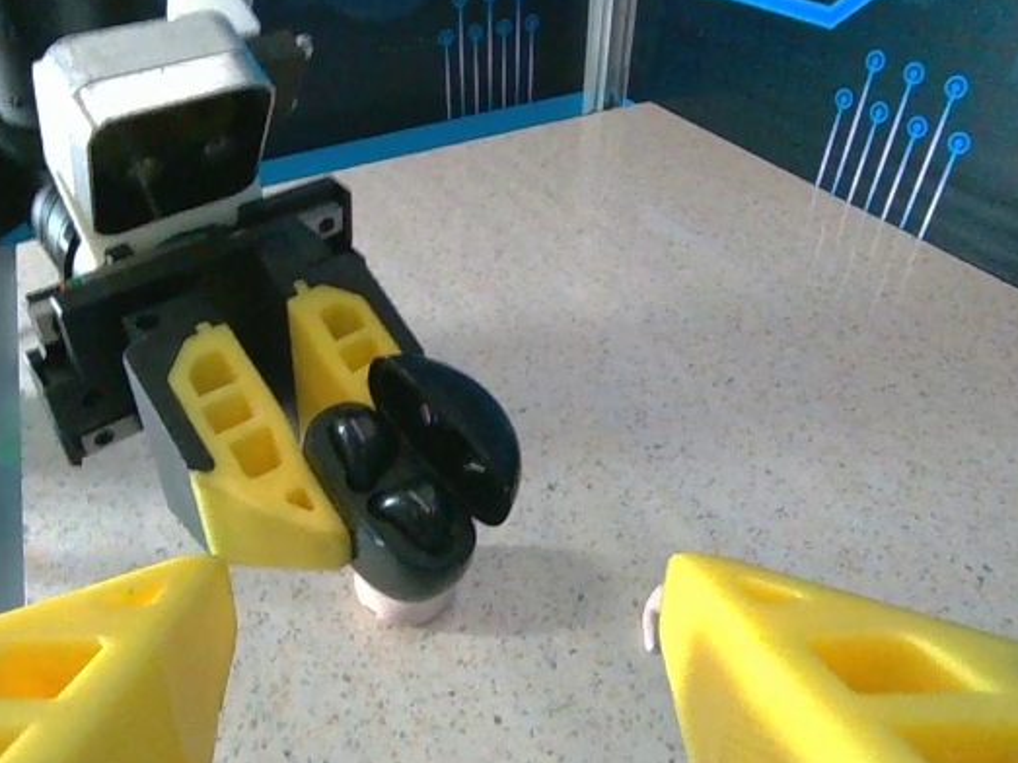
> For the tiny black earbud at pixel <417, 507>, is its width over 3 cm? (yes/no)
no
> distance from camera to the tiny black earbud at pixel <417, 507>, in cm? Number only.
16.1
